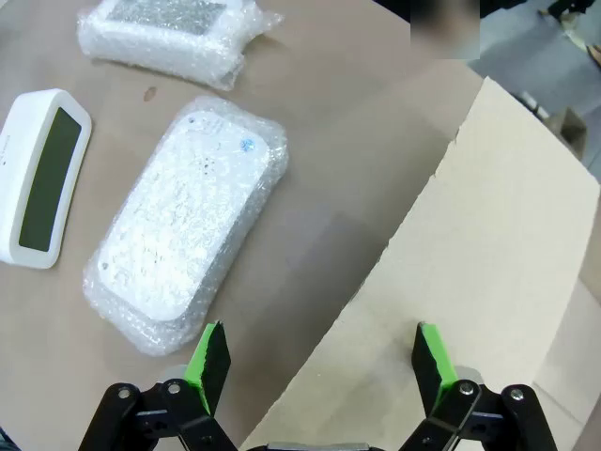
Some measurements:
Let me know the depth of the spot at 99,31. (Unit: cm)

Depth: 22.4 cm.

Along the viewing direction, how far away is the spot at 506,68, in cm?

Estimated at 135.5 cm.

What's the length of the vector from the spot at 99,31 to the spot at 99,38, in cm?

About 0.7 cm.

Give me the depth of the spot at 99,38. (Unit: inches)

Its depth is about 9.0 in.

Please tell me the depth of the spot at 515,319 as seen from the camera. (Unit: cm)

About 14.8 cm from the camera.

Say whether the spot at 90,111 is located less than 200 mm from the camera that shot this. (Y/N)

N

